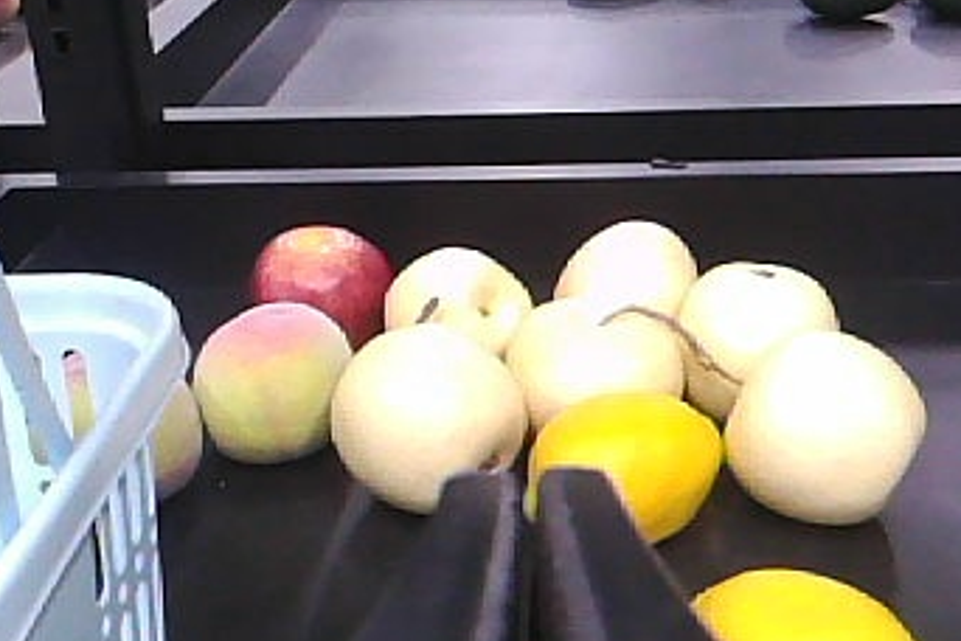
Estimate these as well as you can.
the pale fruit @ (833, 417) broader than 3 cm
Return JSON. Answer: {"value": true}
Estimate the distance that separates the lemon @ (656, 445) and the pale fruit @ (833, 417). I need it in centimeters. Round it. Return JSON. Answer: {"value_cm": 7}
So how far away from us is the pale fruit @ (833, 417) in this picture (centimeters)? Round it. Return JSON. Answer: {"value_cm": 57}
